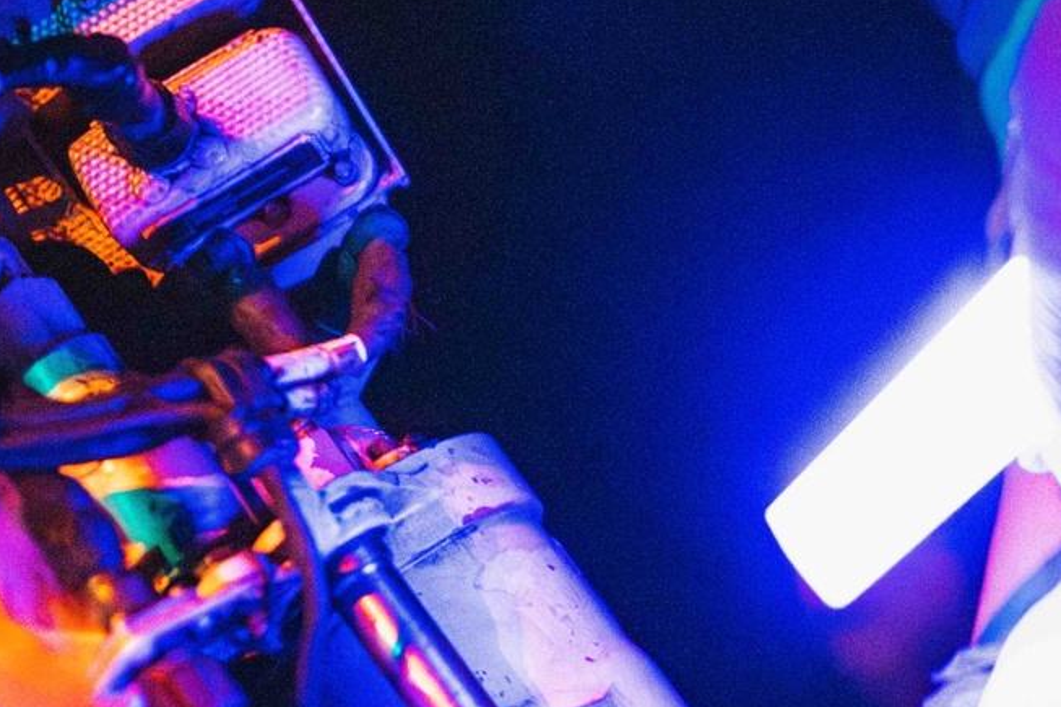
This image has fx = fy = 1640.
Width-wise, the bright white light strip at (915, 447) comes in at 40 mm.
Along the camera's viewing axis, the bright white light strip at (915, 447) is 463 mm out.
